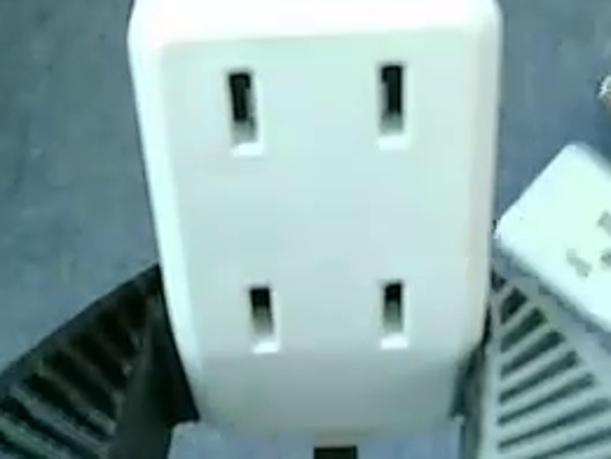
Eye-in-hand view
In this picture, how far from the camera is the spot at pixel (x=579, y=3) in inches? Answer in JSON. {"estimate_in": 9.9}
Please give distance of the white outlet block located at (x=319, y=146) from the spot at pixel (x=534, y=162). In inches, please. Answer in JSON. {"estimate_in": 6.6}
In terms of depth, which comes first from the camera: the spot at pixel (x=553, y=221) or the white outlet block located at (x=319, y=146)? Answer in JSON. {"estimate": "white outlet block located at (x=319, y=146)"}
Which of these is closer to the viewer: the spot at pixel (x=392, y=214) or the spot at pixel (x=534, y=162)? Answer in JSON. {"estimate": "spot at pixel (x=392, y=214)"}
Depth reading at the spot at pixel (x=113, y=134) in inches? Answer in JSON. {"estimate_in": 11.4}
